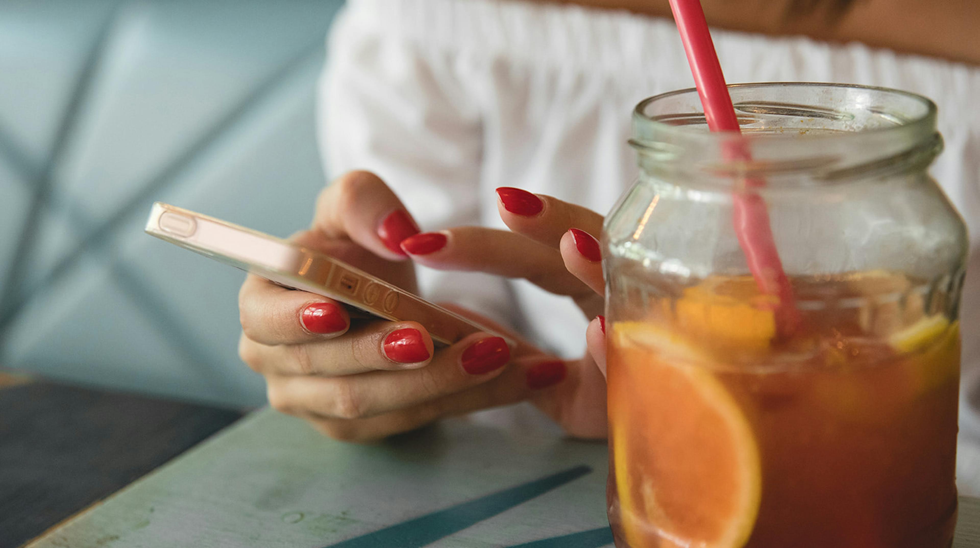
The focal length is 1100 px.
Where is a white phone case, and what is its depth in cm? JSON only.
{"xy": [305, 269], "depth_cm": 32.7}
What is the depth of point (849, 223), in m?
0.286
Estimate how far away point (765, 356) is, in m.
0.279
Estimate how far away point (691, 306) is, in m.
0.286
